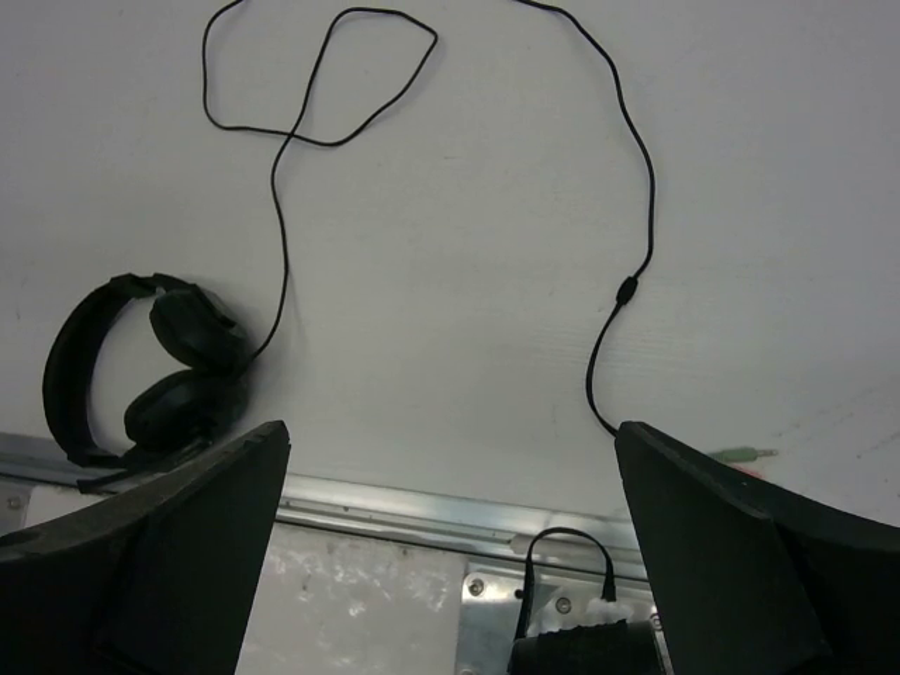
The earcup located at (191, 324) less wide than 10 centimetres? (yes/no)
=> yes
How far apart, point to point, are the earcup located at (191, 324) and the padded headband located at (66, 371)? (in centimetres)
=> Somewhere around 16.8 centimetres.
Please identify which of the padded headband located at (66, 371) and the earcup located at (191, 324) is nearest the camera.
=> The earcup is in front.
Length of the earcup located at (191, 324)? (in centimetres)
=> It comes to about 8.1 centimetres.
